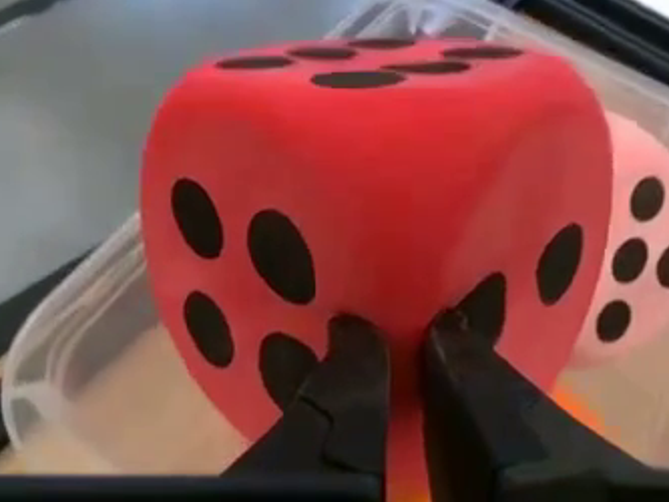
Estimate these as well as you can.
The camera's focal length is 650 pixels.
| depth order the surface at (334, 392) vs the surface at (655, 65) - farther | surface at (655, 65) |
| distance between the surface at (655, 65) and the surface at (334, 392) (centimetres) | 58 |
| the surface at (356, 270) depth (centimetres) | 10 |
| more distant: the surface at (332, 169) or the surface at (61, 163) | surface at (61, 163) |
